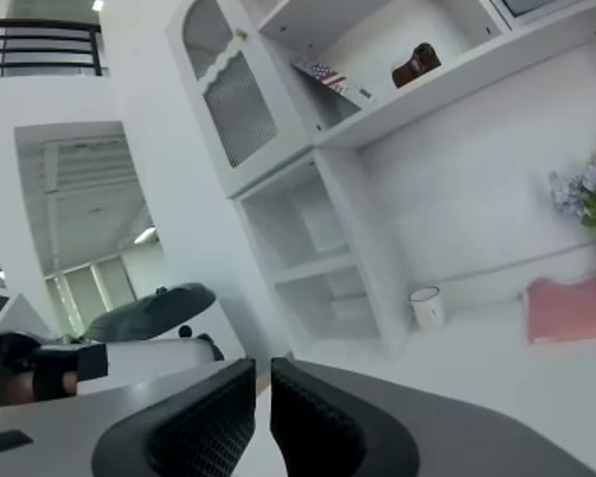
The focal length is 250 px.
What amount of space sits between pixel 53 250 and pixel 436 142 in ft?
19.07

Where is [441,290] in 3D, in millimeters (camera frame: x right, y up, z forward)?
(411, -149, 681)

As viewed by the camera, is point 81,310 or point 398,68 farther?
point 81,310

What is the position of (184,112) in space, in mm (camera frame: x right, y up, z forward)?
(-579, 657, 1154)

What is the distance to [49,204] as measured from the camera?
2236 millimetres

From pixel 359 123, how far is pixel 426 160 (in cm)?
26.6

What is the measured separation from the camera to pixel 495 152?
530 millimetres

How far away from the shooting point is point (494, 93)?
1.601 feet

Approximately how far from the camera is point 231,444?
0.276ft

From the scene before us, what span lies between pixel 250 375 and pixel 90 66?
2.86 m

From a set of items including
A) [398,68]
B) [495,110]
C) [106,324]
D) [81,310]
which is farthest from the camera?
[81,310]

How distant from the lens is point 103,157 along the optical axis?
84.88 inches

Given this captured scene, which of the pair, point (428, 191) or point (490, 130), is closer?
point (490, 130)

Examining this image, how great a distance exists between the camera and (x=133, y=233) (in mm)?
5141

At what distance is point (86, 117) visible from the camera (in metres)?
1.38

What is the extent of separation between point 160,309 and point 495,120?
3.798ft

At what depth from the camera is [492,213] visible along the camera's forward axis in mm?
572

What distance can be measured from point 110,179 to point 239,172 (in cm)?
298.7

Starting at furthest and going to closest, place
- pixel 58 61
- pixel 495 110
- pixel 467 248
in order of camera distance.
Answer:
pixel 58 61, pixel 467 248, pixel 495 110

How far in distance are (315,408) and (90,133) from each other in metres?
2.31

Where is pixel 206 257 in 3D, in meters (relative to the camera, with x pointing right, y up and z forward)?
(-0.509, -0.105, 1.358)

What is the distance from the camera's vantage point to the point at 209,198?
120.7 cm

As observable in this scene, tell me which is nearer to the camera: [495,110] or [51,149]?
[495,110]
